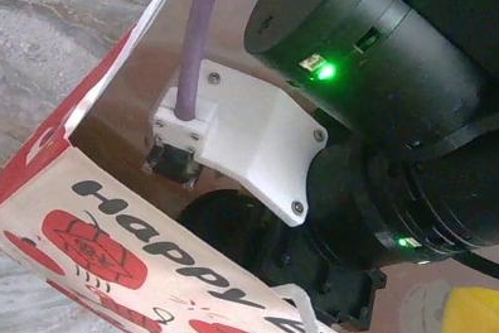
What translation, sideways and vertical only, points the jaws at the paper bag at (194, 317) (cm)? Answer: 0.7 cm left; 10.3 cm down
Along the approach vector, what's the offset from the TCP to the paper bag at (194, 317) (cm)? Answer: around 9.8 cm
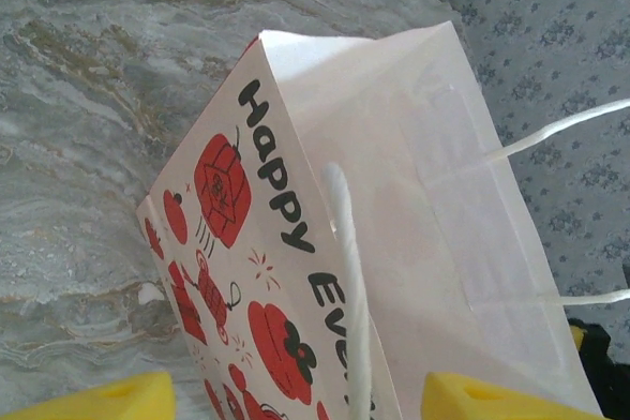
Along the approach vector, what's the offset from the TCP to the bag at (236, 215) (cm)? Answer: around 11.4 cm
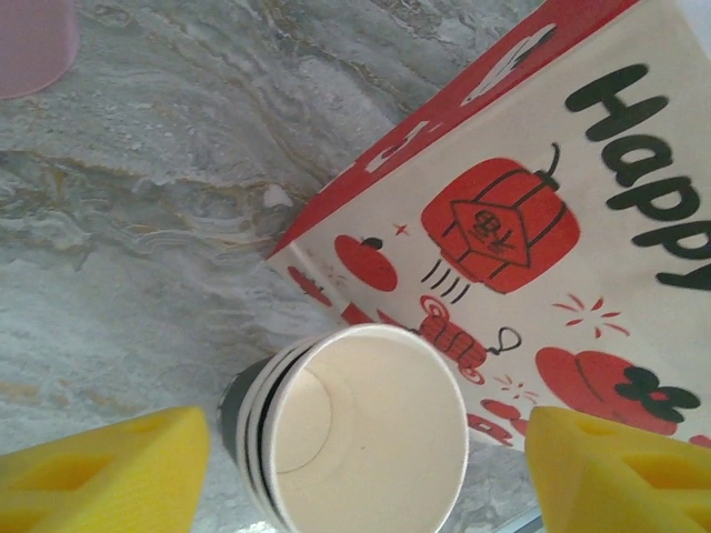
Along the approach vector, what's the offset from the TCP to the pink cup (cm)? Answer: around 22.6 cm
